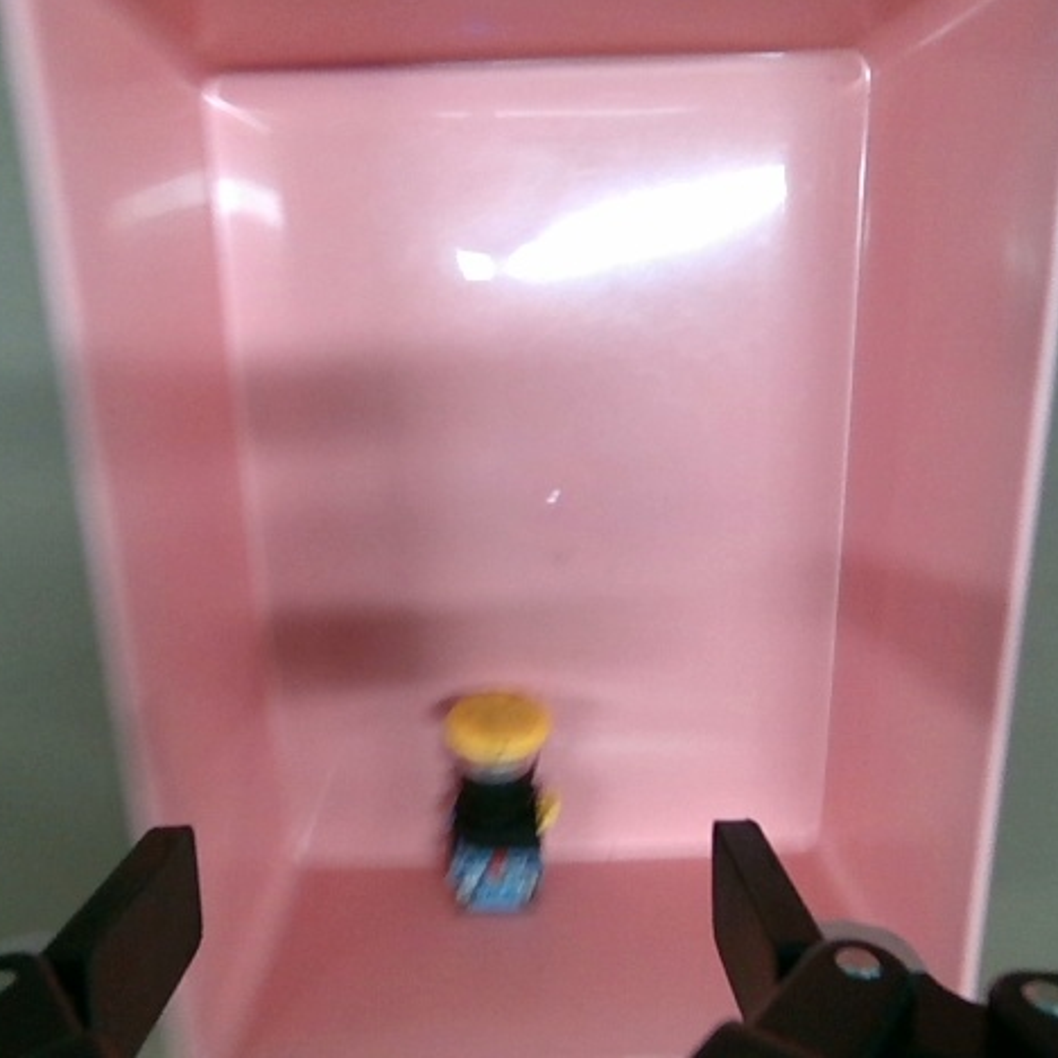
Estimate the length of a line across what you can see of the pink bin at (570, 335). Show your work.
Actual size ≈ 24.1 cm
Edges: (84, 515), (1032, 515)
Apparent size = 1032 - 84 = 948 px
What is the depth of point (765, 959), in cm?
11.7
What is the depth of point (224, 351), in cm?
30.1
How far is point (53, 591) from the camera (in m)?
0.323
